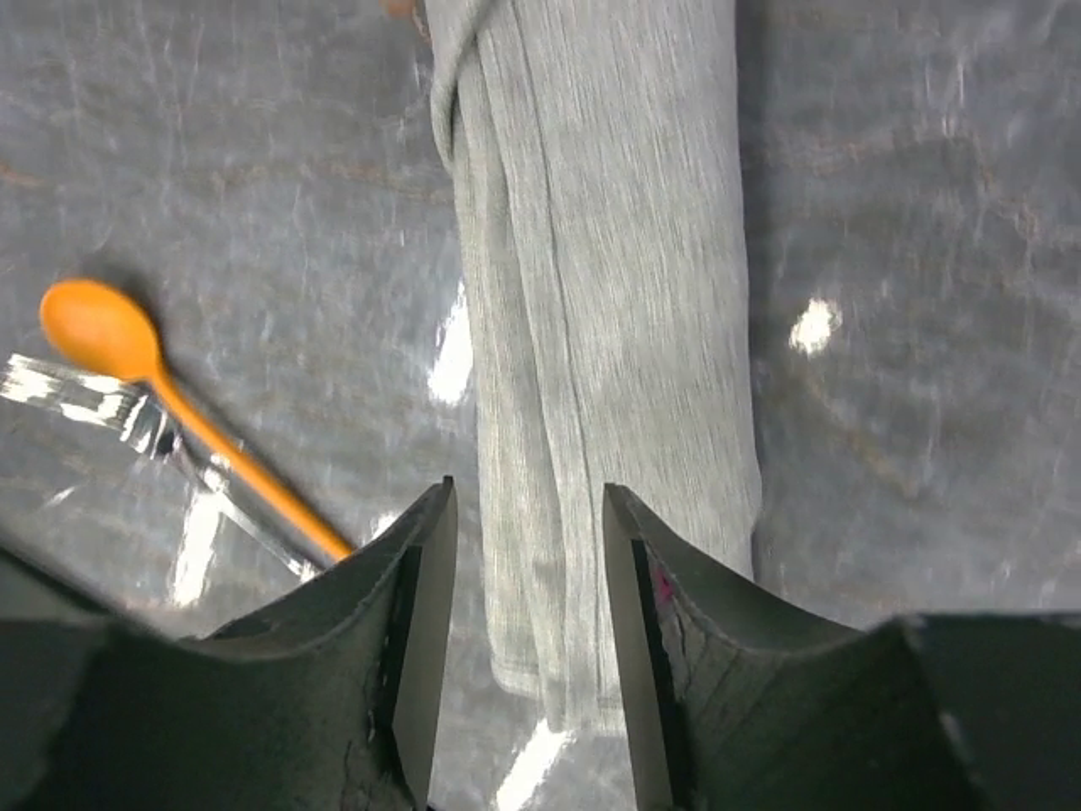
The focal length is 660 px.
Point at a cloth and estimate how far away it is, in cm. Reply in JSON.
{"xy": [583, 117], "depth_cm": 16.6}
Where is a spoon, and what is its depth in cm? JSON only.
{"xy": [92, 321], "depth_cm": 25.1}
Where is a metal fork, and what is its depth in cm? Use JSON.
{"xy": [98, 401], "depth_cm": 28.4}
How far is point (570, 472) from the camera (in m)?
0.21
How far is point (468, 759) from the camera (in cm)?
28.7
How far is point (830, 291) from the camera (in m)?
0.18
